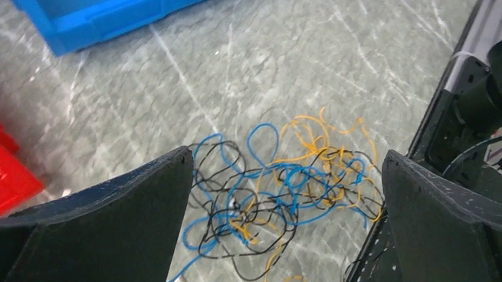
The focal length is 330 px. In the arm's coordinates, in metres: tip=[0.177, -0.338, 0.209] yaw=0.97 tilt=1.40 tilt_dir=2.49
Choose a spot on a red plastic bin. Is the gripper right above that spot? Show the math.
Red plastic bin: pixel (7, 185)
Going straight down, the gripper lands at: (239, 229)
Gap right in the image ≈ -0.176 m
Gap up in the image ≈ 0.014 m
Image right, in the arm's axes = (cos(yaw), sin(yaw)) = (cos(0.97), sin(0.97)) = (0.565, 0.825)
Image up, in the arm's axes = (-sin(yaw), cos(yaw)) = (-0.825, 0.565)
Move = gap right · image right + gap up · image up = -0.176 · (0.565, 0.825) + 0.014 · (-0.825, 0.565) = (-0.111, -0.137) m
Target = tip + move = (0.177, -0.338) + (-0.111, -0.137) = (0.066, -0.475) m
Distance to move = √((-0.111)² + (-0.137)²) = 0.176 m
Lined up (within 0.02 m)? 0.176 ≥ 0.02, so no
